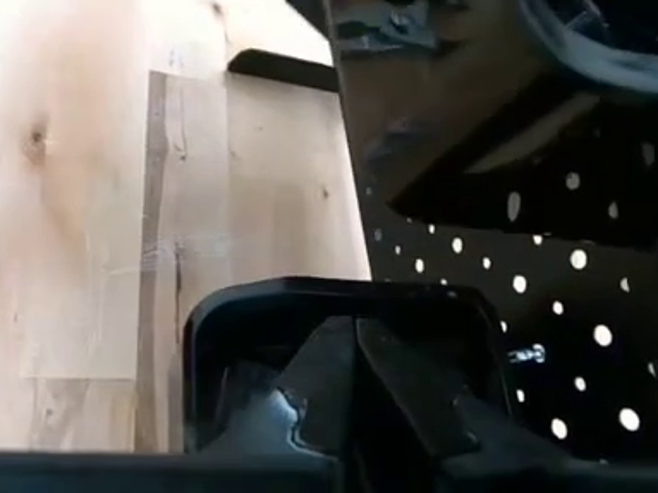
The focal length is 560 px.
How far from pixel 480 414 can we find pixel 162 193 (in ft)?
0.755

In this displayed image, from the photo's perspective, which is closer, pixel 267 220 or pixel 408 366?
pixel 408 366

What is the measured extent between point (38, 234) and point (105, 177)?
0.042 meters

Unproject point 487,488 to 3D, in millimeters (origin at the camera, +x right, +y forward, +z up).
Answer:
(14, 49, -21)

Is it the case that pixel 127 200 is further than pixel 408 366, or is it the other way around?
pixel 127 200

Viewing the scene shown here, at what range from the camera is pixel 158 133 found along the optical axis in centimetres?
28.2

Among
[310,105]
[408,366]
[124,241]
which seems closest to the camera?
[408,366]

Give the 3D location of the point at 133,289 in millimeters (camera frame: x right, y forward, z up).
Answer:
(-88, 245, -19)

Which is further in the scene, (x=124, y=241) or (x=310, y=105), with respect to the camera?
(x=310, y=105)

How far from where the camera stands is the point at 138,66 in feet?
0.960

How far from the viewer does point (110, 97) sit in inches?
10.92

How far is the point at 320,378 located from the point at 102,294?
0.617 feet

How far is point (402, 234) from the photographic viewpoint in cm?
28.4

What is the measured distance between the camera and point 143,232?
0.844 ft

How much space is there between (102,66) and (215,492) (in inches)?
11.54

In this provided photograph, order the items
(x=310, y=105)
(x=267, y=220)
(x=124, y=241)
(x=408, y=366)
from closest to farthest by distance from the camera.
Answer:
(x=408, y=366)
(x=124, y=241)
(x=267, y=220)
(x=310, y=105)

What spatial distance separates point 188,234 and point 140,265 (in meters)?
0.029

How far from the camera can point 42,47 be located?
270mm

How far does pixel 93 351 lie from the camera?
8.92 inches

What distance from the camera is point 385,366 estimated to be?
0.082m

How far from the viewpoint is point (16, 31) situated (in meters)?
0.267

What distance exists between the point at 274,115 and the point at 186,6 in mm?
85

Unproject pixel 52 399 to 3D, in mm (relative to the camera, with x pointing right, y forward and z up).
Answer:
(-109, 212, -60)
